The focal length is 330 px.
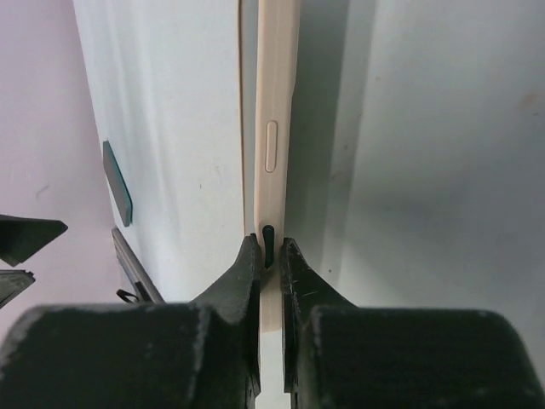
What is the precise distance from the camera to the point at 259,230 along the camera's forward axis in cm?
12.9

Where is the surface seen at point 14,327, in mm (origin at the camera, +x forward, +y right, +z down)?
(34, -27, 12)

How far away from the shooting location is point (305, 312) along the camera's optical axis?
72 mm

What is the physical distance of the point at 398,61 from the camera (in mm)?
112

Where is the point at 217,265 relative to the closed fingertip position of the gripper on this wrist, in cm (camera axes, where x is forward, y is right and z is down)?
(13.7, -4.9, 3.4)

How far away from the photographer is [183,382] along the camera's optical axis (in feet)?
0.11

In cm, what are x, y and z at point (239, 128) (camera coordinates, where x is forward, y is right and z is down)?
(20.7, -2.3, -4.9)

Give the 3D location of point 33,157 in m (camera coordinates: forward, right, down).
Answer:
(0.632, -0.466, -0.095)

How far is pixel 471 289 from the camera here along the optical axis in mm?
108

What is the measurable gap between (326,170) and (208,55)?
12.7 cm

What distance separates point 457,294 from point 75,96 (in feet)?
2.40

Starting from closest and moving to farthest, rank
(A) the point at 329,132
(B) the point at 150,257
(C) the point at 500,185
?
(C) the point at 500,185, (A) the point at 329,132, (B) the point at 150,257

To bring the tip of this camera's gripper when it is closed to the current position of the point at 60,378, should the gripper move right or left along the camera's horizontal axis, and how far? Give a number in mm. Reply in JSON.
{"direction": "left", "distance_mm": 19}

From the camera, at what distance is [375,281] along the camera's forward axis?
0.467 ft

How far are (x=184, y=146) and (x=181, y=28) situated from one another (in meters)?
0.09

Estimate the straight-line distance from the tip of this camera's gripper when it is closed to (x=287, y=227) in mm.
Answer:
38

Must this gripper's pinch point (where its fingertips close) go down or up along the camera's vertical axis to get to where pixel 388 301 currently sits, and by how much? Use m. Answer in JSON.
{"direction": "down", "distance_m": 0.023}

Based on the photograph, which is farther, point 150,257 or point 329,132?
point 150,257

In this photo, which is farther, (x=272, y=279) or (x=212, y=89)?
(x=212, y=89)

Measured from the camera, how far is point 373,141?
12.7 centimetres

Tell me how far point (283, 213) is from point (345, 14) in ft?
0.26

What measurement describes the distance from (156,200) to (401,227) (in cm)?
34.0

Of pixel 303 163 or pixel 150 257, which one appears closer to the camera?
pixel 303 163

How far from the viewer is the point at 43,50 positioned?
1.923 ft

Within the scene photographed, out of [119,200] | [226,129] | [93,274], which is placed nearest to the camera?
[226,129]

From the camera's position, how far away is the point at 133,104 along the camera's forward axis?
1.305ft

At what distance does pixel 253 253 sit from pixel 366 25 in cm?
9.1
